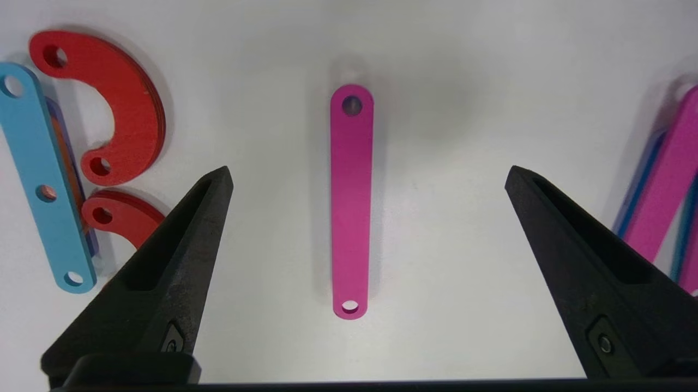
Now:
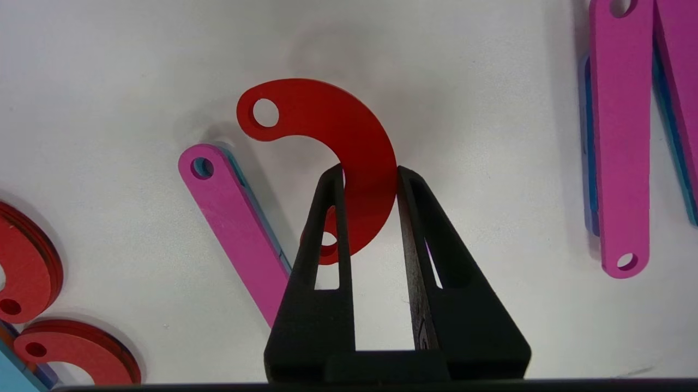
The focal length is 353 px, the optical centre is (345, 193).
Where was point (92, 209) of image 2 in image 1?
[220, 105]
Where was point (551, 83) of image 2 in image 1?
[626, 144]
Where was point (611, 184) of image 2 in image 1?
[638, 234]
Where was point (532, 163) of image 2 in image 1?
[586, 199]
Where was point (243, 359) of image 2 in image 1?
[282, 287]
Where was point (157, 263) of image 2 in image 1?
[251, 175]
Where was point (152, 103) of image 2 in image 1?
[324, 35]
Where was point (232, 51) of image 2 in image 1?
[412, 21]
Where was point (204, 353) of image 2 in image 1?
[249, 271]
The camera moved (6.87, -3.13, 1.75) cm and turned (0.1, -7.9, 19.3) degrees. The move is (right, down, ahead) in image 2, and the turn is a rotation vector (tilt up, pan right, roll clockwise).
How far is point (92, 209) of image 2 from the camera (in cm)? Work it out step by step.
Match in image 1: (220, 105)
Lens distortion: small
With the camera's turn undone = (220, 105) rotated by (-0.1, 7.9, -19.3) degrees = (251, 146)
Shift in x = 251 − 92 = 159 px
Pixels from centre = 251 − 345 = -94 px
Depth = (focal length × move right − pixels from centre × move ahead) / shift = (353 × 6.87 − (-94) × 1.75) / 159 = (2425.11 − (-164.5)) / 159 = 2589.61 / 159 = 16.3 cm
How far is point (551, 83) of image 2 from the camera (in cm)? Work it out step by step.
Match in image 1: (626, 144)
Lens distortion: small
With the camera's turn undone = (626, 144) rotated by (-0.1, 7.9, -19.3) degrees = (677, 28)
Shift in x = 677 − 551 = 126 px
Pixels from centre = 677 − 345 = 332 px
Depth = (focal length × move right − pixels from centre × move ahead) / shift = (353 × 6.87 − 332 × 1.75) / 126 = (2425.11 − 581) / 126 = 1844.11 / 126 = 14.6 cm
